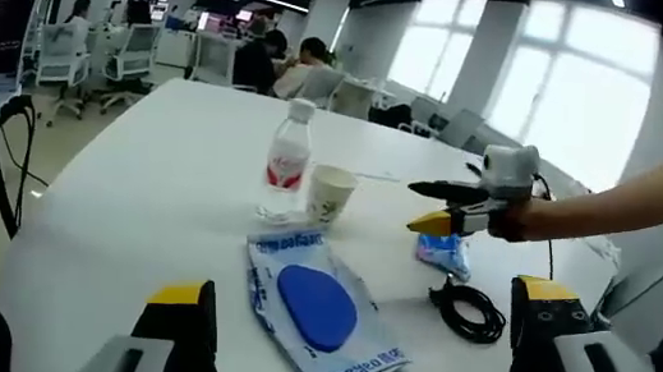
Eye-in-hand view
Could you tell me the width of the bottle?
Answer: 48 mm
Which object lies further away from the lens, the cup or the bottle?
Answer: The cup
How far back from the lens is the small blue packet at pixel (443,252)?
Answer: 403 mm
